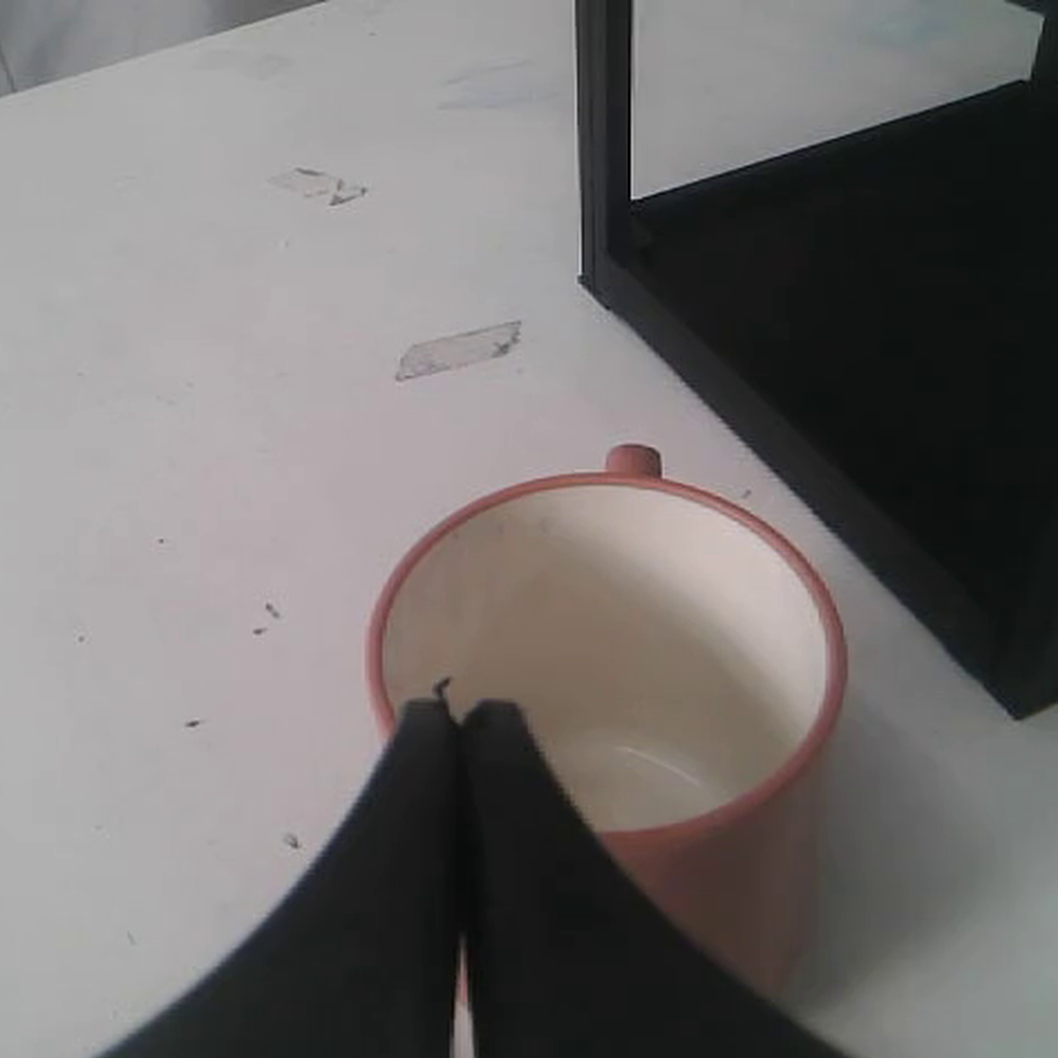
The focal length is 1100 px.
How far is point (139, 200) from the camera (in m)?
0.545
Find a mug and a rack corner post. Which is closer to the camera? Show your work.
Mug: at (719, 669), depth ≈ 22.8 cm
Rack corner post: at (605, 133), depth ≈ 38.4 cm
Compare the depths: 22.8 < 38.4
Answer: mug
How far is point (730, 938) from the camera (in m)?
0.190
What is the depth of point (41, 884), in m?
0.264
